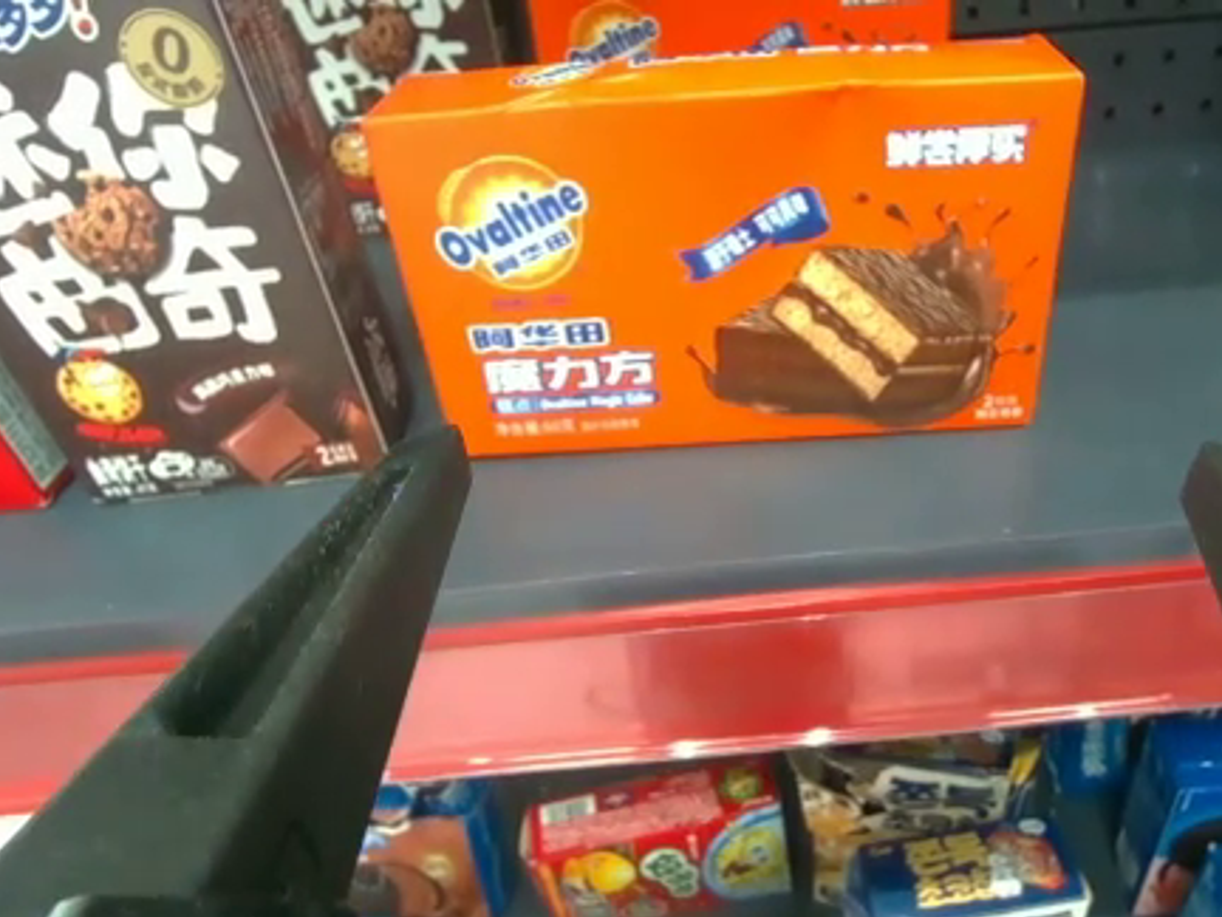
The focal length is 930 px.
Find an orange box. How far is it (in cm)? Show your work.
Position in the image: (731, 241)
Endpoints: (402, 266), (1060, 229)
Size in the image = √((1060 - 402)² + (266 - 229)²) = 659 px
Actual size ≈ 17.2 cm
Depth = focal length × actual size / size in the image = 930 × 17.2 / 659 = 24.3 cm
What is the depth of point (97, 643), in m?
0.238
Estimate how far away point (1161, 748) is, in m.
0.535
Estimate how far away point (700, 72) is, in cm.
22.3
